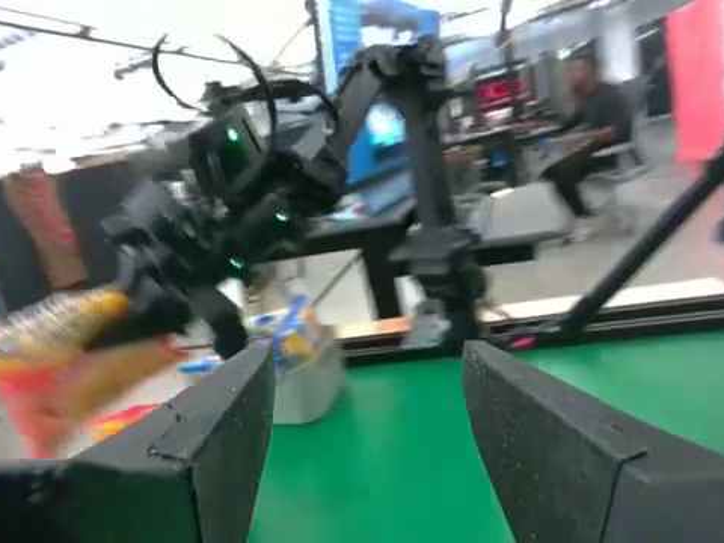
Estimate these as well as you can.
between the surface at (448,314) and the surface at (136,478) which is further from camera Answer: the surface at (448,314)
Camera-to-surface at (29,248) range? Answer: 478.9 cm
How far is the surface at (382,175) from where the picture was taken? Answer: 109.8 cm
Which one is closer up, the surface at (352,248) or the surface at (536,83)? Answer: the surface at (352,248)
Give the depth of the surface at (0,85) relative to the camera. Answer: 439.9 cm
